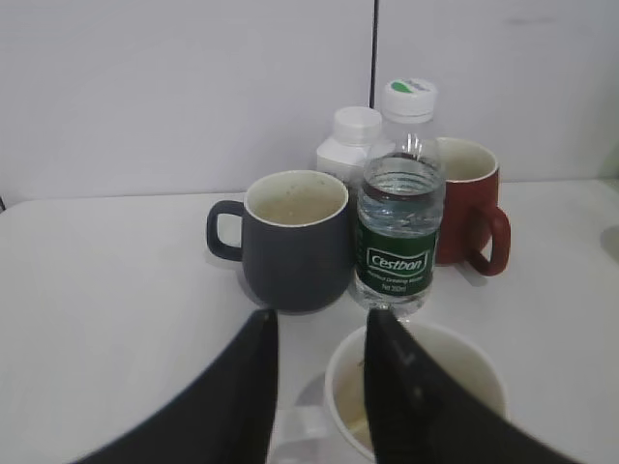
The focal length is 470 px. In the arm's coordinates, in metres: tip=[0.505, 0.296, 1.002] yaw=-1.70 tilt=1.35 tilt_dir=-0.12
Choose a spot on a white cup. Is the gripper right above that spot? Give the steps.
White cup: at (464, 372)
Spot straight below the gripper: below the picture
Error right in the picture ≈ 0.071 m
Error up in the picture ≈ 0.071 m
Picture right, in the arm's axes = (cos(yaw), sin(yaw)) = (cos(-1.70), sin(-1.70)) = (-0.129, -0.992)
Picture up, in the arm's axes = (-sin(yaw), cos(yaw)) = (0.992, -0.129)
Move = error right × picture right + error up × picture up = 0.071 × (-0.129, -0.992) + 0.071 × (0.992, -0.129) = (0.061, -0.080) m
Target = tip + move = (0.505, 0.296) + (0.061, -0.080) = (0.566, 0.216) m
Length of the move = √(0.061² + (-0.080)²) = 0.101 m
Lined up (within 0.02 m)? 0.101 ≥ 0.02, so no
